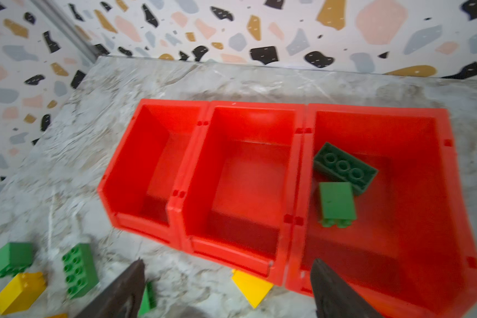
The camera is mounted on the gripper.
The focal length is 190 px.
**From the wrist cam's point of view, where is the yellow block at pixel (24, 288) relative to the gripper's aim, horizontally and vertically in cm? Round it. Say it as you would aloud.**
thirty centimetres to the left, nineteen centimetres down

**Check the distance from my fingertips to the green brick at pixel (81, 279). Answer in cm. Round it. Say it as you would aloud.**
twenty-eight centimetres

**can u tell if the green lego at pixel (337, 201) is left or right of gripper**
right

